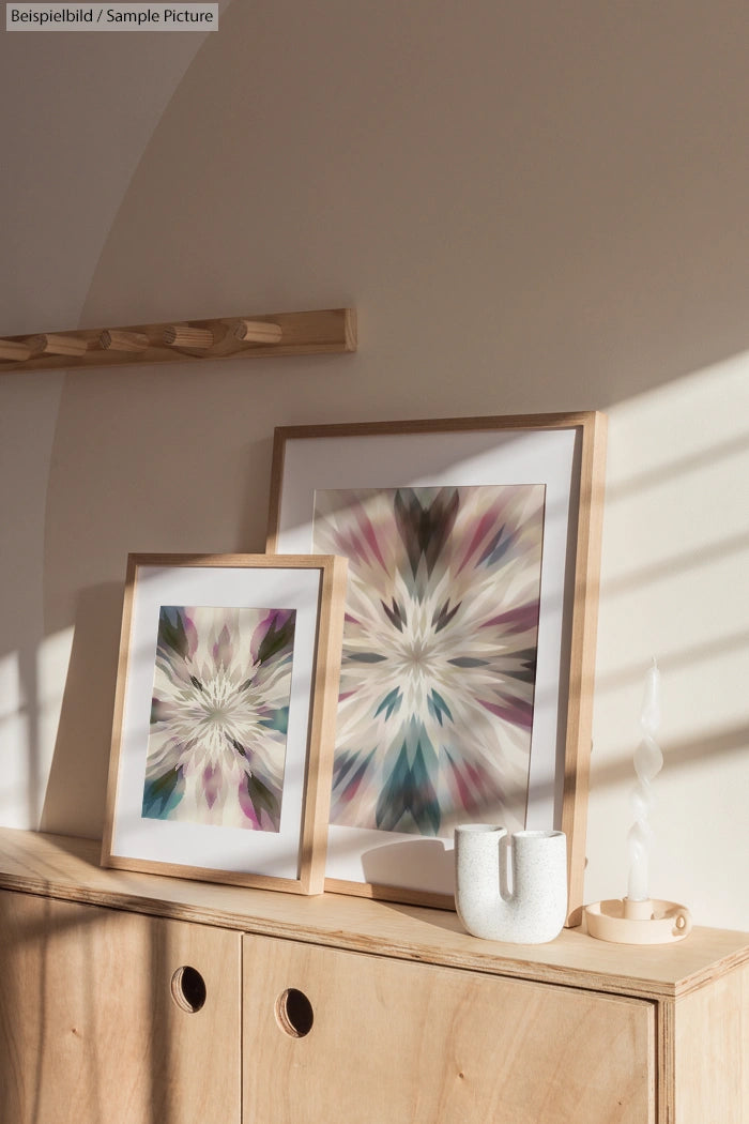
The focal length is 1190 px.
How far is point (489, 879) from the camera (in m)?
1.47
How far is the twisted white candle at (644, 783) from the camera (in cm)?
151.3
